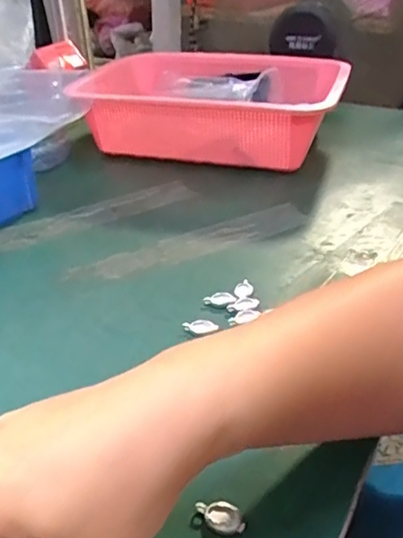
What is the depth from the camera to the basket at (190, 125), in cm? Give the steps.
Edge pixels: (65, 88), (335, 107)
Physical span parallel to the image plane ≈ 32.5 cm
Apparent span = √((335 − 65)² + (107 − 88)²) = 271 px
Focal length ≈ 550 px
Depth = focal length × physical span / apparent span = 550 × 32.5 / 271 = 66.0 cm
